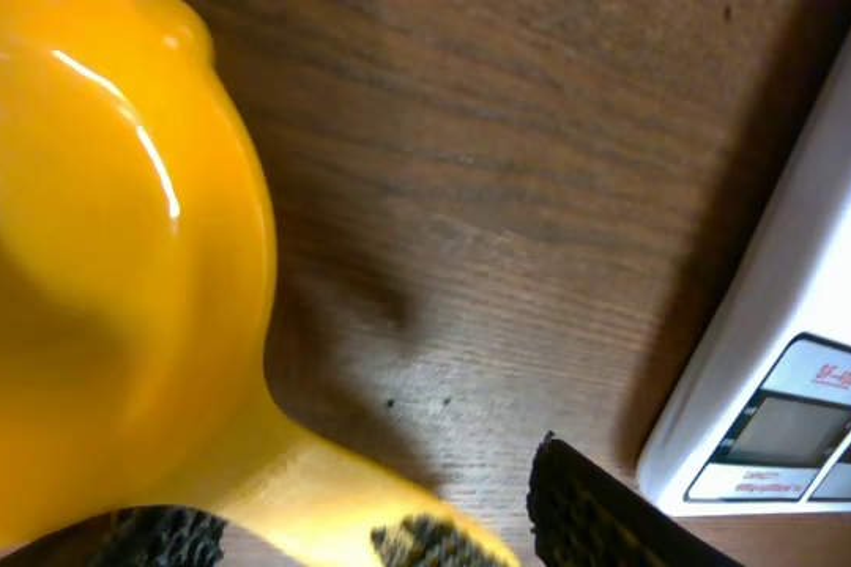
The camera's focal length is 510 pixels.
Query: I'd like to know the vertical offset, gripper frame, from my fingers' line to the yellow scoop at <81, 244>.
Result: Up by 4.6cm
Query: How far past the fingertips, in the pointing direction, is the white scale at <771, 441>?
Result: 3.6cm
Query: Quick one: lateral offset from the jaws to the white scale at <771, 441>?
Result: Right by 10.7cm
Query: Sideways move to line up with the yellow scoop at <81, 244>, please.
Result: Left by 4.2cm
